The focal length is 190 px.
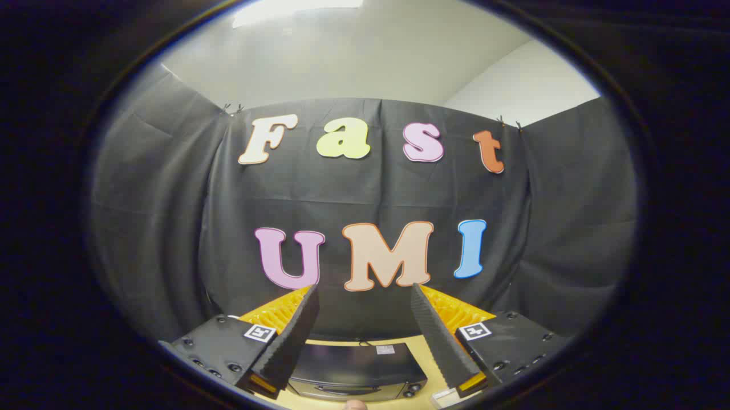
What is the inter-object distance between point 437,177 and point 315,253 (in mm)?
624

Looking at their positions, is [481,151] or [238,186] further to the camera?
[481,151]

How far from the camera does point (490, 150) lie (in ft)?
2.717

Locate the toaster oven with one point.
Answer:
(356, 370)

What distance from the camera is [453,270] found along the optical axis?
0.730m

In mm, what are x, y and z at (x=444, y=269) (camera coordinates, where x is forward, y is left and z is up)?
(726, -326, -283)

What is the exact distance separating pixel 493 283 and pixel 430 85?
8.508 ft

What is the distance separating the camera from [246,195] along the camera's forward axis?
701 millimetres

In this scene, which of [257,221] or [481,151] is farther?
[481,151]

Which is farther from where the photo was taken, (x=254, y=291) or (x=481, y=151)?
(x=481, y=151)

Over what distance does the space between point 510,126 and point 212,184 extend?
6.144ft

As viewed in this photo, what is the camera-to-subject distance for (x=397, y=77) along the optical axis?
1.718m

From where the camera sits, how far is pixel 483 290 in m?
0.736

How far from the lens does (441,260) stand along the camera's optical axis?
728 millimetres

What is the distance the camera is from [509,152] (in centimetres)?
84.9

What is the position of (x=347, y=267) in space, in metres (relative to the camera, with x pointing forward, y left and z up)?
(0.687, 0.084, -0.243)

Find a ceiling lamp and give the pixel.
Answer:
(296, 8)

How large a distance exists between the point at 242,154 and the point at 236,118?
0.331 metres

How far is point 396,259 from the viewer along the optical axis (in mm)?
702
